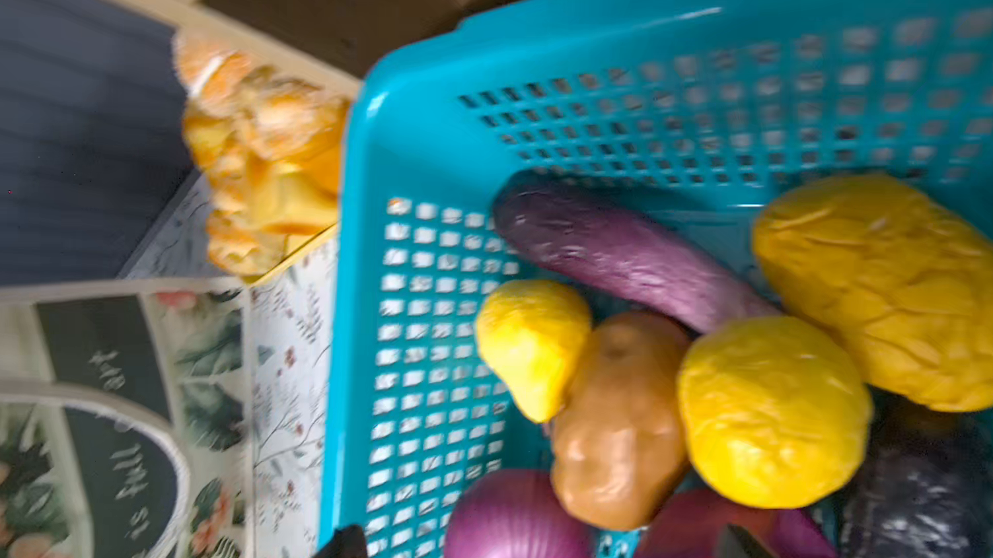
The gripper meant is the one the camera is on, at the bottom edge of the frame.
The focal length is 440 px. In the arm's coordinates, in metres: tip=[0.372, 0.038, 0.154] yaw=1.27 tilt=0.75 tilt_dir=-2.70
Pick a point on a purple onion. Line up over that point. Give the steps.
Purple onion: pixel (517, 548)
Where the gripper would land: (666, 449)
Gap right in the picture ≈ -0.063 m
Gap up in the picture ≈ -0.046 m
Picture right, in the arm's axes = (cos(yaw), sin(yaw)) = (cos(1.27), sin(1.27)) = (0.296, 0.955)
Picture up, in the arm's axes = (-sin(yaw), cos(yaw)) = (-0.955, 0.296)
Move = gap right * picture right + gap up * picture up = -0.063 * (0.296, 0.955) + (-0.046) * (-0.955, 0.296) = (0.025, -0.074) m
Target = tip + move = (0.372, 0.038) + (0.025, -0.074) = (0.397, -0.036) m
Distance to move = sqrt(0.025^2 + (-0.074)^2) = 0.078 m
Lined up before the move (within 0.02 m)? 0.078 >= 0.02, so no
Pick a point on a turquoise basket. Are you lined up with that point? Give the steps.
Turquoise basket: pixel (975, 53)
Where the gripper would land: (666, 449)
Gap right in the picture ≈ 0.086 m
Gap up in the picture ≈ 0.105 m
Picture right, in the arm's axes = (cos(yaw), sin(yaw)) = (cos(1.27), sin(1.27)) = (0.296, 0.955)
Picture up, in the arm's axes = (-sin(yaw), cos(yaw)) = (-0.955, 0.296)
Move = gap right * picture right + gap up * picture up = 0.086 * (0.296, 0.955) + 0.105 * (-0.955, 0.296) = (-0.075, 0.113) m
Target = tip + move = (0.372, 0.038) + (-0.075, 0.113) = (0.297, 0.151) m
Distance to move = sqrt((-0.075)^2 + 0.113^2) = 0.136 m
Lined up (within 0.02 m)? 0.136 >= 0.02, so no
